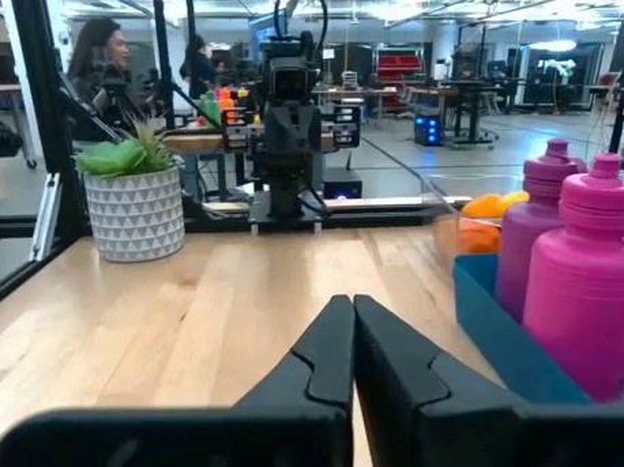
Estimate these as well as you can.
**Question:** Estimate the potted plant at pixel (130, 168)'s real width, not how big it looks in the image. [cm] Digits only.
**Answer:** 12.4

